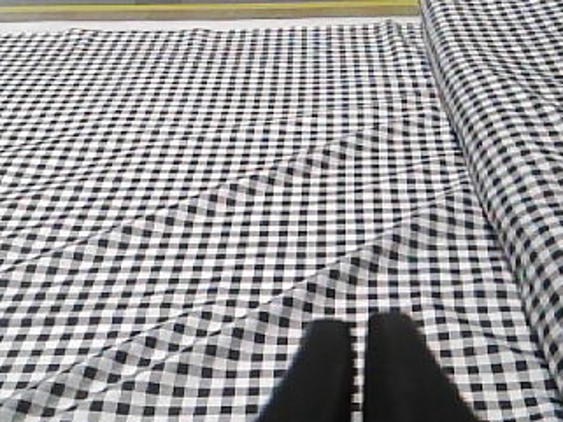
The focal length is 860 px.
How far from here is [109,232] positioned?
966mm

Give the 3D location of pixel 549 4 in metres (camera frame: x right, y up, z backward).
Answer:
(0.408, 0.314, -1.278)

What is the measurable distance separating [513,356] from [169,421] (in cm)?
29.5

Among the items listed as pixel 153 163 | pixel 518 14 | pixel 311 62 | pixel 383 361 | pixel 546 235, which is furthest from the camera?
pixel 311 62

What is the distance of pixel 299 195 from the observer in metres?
1.00

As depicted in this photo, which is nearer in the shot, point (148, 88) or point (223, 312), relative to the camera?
point (223, 312)

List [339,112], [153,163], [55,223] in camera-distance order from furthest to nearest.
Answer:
1. [339,112]
2. [153,163]
3. [55,223]

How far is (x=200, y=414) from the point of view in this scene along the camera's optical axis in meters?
0.72

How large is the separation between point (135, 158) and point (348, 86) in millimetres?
339

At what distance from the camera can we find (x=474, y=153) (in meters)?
0.98

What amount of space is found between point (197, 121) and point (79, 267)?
0.34 m

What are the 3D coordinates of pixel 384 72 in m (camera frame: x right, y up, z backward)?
(0.157, 0.210, -1.299)

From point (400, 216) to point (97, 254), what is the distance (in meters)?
0.33

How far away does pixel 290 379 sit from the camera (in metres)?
0.10

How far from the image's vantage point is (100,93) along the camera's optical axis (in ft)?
4.23

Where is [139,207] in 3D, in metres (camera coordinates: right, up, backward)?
(-0.159, 0.004, -1.002)

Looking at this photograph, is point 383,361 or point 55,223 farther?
point 55,223

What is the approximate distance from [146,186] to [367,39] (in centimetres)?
54.4

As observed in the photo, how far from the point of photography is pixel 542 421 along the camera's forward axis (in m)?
0.68

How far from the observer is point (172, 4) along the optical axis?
3216 millimetres

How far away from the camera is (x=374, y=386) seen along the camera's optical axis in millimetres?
101

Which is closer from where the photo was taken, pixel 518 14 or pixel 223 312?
pixel 223 312

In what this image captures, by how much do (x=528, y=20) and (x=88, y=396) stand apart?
32.85 inches
